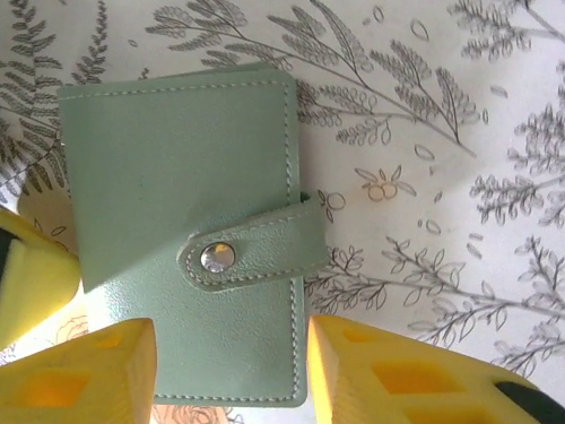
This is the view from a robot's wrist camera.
- Planning a pinch grasp on the small snap stud at (217, 256): how wide is it?
- The small snap stud at (217, 256) is approximately 0.4in in width.
- Planning a pinch grasp on the card holder at (199, 227): how wide is it?
- The card holder at (199, 227) is approximately 3.2in in width.
- Any idea how far the card holder at (199, 227) is from the small snap stud at (217, 256)?
- The estimated distance from the small snap stud at (217, 256) to the card holder at (199, 227) is 0.4in.
